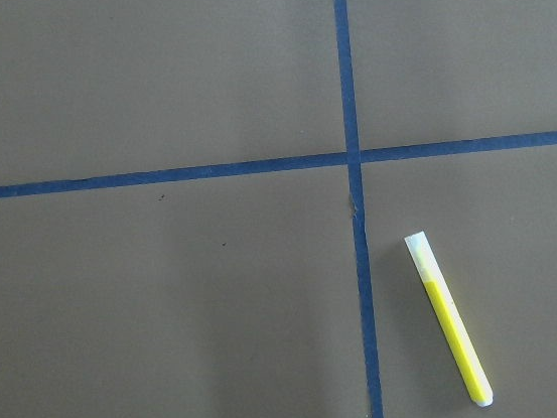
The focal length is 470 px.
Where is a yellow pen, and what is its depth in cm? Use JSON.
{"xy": [476, 383], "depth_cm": 34.0}
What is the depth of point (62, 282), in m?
0.387
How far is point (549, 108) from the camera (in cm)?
35.7
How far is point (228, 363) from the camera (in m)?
0.369
